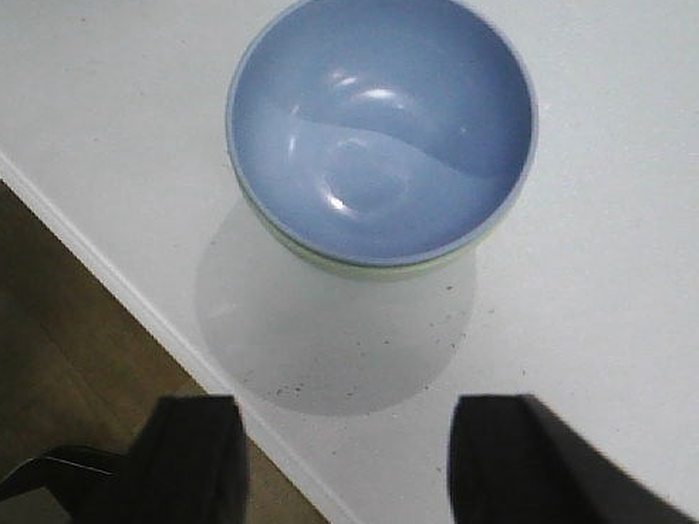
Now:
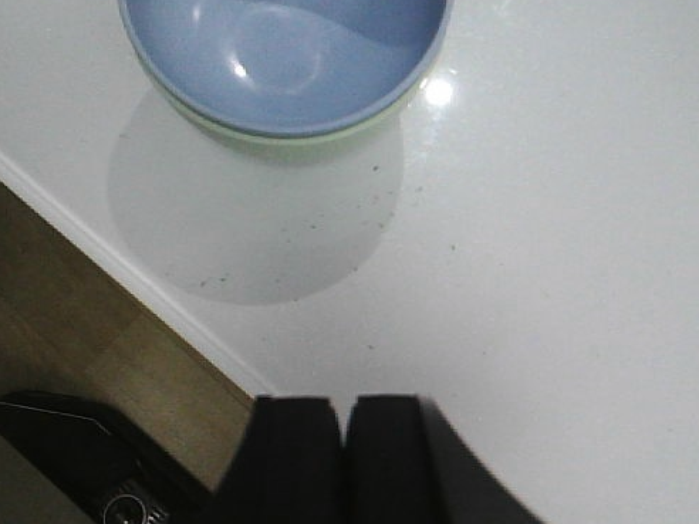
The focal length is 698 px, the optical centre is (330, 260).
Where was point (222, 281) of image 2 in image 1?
[297, 391]
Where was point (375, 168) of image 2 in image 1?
[449, 288]
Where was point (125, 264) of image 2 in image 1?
[207, 368]
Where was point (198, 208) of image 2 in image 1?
[278, 317]
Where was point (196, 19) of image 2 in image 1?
[291, 144]
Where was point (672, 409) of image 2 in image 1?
out of view
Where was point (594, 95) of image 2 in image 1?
[668, 229]
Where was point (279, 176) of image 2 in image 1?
[356, 291]
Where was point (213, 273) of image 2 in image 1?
[289, 382]
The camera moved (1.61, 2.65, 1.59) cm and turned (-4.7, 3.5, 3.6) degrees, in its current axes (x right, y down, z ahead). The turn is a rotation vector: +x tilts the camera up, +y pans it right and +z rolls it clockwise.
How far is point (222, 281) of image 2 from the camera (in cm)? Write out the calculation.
Match in image 1: (297, 391)
Lens distortion: small
Corrected for the turn = (297, 391) rotated by (4.7, -3.5, -3.6) degrees = (261, 336)
Disparity in y = 336 - 281 = 55 px
Pixels from centre = 336 - 260 = 76 px
Depth = (focal length · move down - pixels from centre · move ahead) / disparity = (698 · 2.65 - 76 · 1.59) / 55 = (1849.7 - 120.84) / 55 = 1728.86 / 55 = 31.4 cm
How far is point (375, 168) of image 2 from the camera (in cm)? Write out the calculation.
Match in image 1: (449, 288)
Lens distortion: small
Corrected for the turn = (449, 288) rotated by (4.7, -3.5, -3.6) degrees = (405, 225)
Disparity in y = 225 - 168 = 57 px
Pixels from centre = 225 - 260 = -35 px
Depth = (focal length · move down - pixels from centre · move ahead) / disparity = (698 · 2.65 - (-35) · 1.59) / 57 = (1849.7 - (-55.65)) / 57 = 1905.35 / 57 = 33.4 cm
